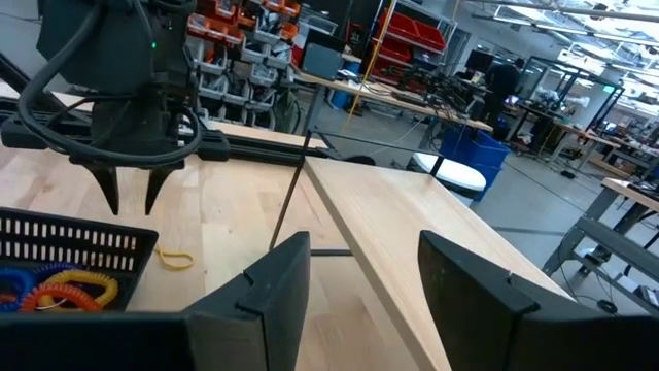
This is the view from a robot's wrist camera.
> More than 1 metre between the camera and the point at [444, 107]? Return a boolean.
True
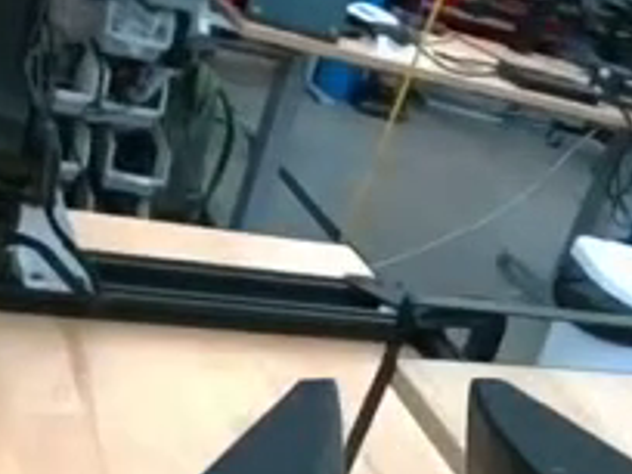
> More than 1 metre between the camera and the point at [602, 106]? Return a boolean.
True
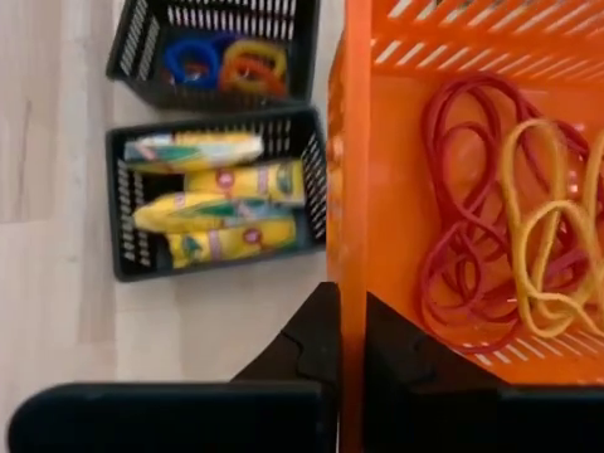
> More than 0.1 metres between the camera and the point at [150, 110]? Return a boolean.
True
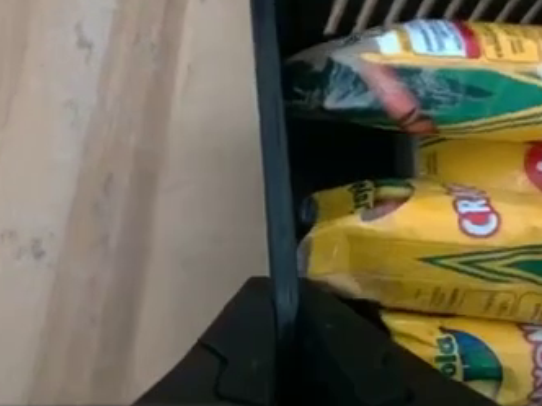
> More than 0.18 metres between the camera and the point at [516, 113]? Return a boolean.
False
